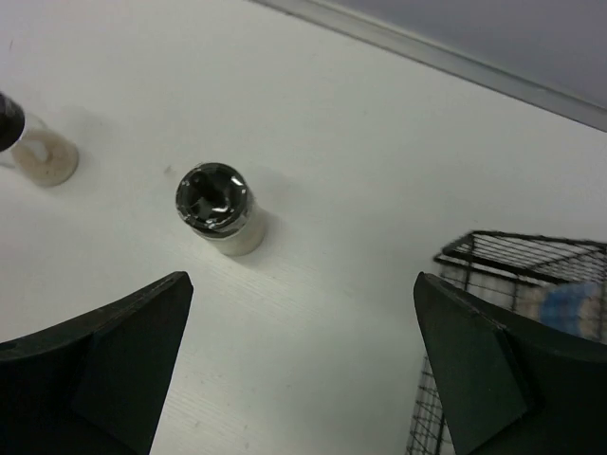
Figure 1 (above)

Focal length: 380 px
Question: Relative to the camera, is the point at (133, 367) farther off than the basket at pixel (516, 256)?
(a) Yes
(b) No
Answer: (b)

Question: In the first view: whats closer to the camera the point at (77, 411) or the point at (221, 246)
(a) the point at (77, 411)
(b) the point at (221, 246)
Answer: (a)

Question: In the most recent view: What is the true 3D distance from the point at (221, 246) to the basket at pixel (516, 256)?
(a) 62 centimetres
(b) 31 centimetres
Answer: (b)

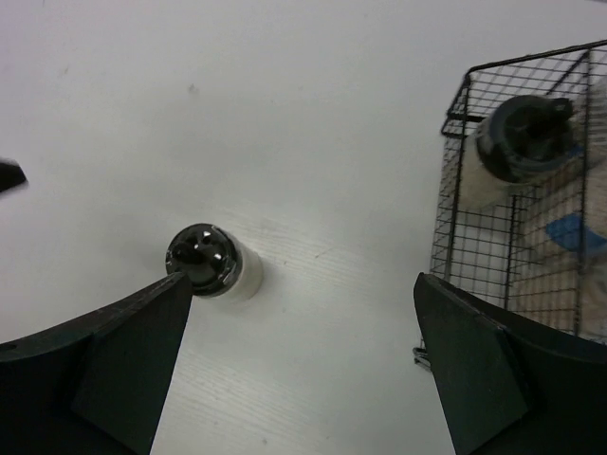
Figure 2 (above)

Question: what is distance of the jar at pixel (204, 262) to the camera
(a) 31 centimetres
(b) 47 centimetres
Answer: (a)

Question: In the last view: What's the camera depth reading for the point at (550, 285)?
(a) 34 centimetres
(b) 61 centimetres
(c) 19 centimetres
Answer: (a)

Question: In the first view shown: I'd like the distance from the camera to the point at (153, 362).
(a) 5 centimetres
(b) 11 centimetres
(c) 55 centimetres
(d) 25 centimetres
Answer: (b)

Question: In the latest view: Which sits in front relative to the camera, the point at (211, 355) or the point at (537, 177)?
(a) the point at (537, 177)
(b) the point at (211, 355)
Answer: (a)

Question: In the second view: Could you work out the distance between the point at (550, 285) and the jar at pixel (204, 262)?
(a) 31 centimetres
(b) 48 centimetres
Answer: (a)

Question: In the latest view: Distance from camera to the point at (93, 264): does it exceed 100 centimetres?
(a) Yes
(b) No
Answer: (b)

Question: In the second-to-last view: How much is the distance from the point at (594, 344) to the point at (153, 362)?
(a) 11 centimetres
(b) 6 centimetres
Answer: (a)

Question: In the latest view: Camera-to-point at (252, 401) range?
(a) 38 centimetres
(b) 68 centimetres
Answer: (a)

